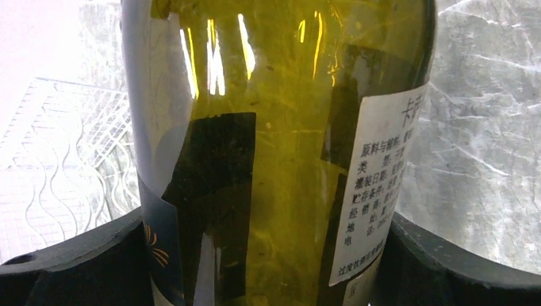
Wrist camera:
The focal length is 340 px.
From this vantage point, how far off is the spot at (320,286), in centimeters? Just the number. 7.6
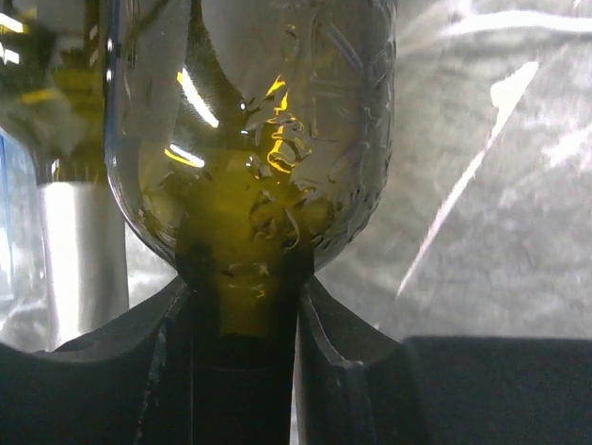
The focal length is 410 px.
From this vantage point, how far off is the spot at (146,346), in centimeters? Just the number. 7.3
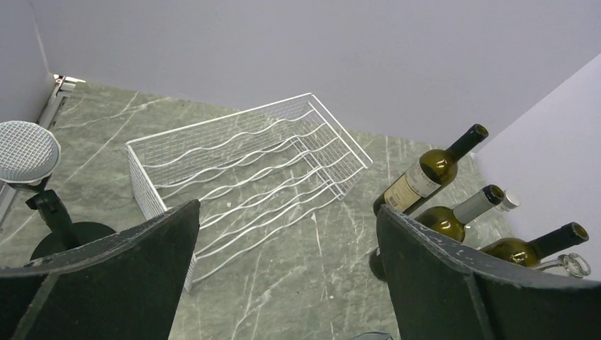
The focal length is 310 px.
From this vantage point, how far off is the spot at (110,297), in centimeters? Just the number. 7.7
